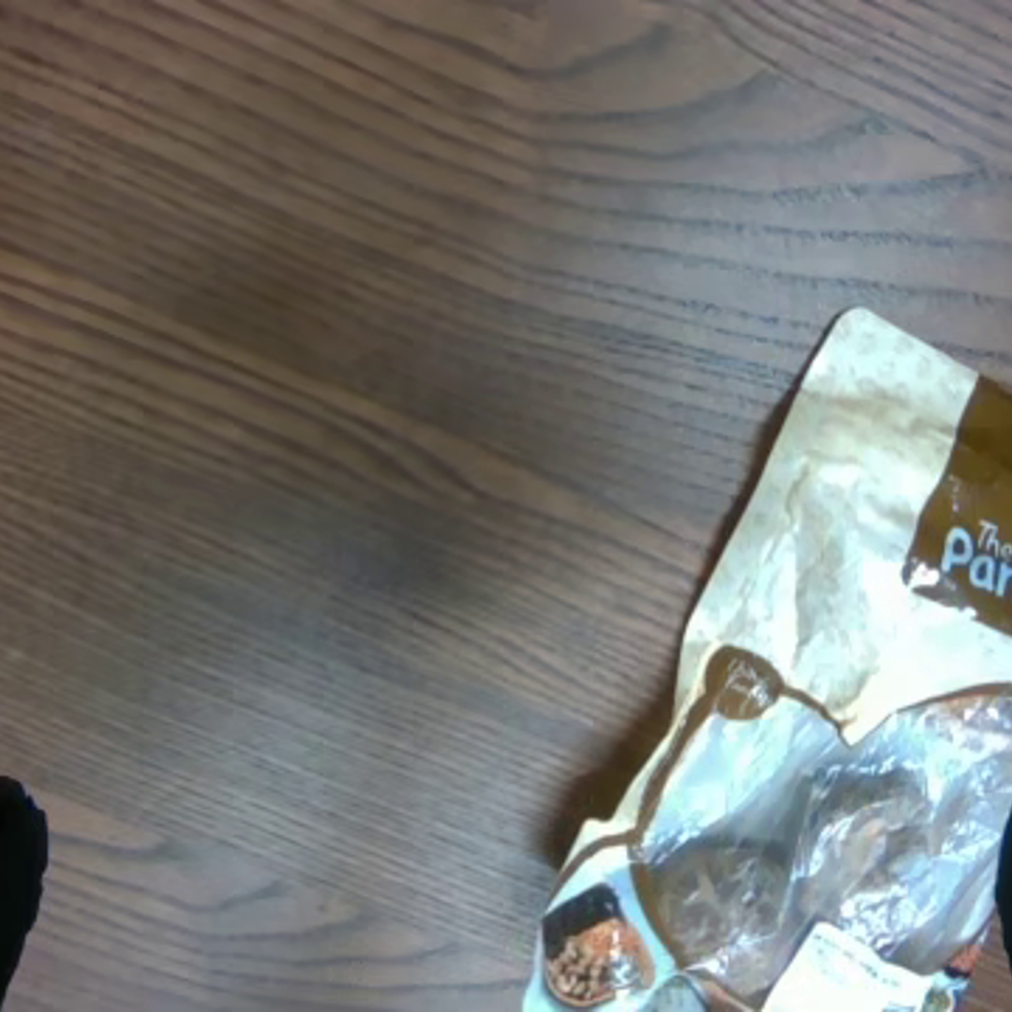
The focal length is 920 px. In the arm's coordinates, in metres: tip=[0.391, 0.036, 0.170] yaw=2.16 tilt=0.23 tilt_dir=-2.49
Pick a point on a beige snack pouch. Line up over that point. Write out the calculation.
Beige snack pouch: at (993, 591)
Spot straight below the gripper: (515, 491)
Error right in the image ≈ 0.129 m
Error up in the image ≈ -0.020 m
Image right, in the arm's axes = (cos(yaw), sin(yaw)) = (cos(2.16), sin(2.16)) = (-0.556, 0.831)
Image up, in the arm's axes = (-sin(yaw), cos(yaw)) = (-0.831, -0.556)
Move = error right * image right + error up * image up = 0.129 * (-0.556, 0.831) + (-0.020) * (-0.831, -0.556) = (-0.055, 0.118) m
Goal = tip + move = (0.391, 0.036) + (-0.055, 0.118) = (0.336, 0.154) m
Distance to move = sqrt((-0.055)^2 + 0.118^2) = 0.130 m
Already lined up (within 0.02 m)? 0.130 >= 0.02, so no
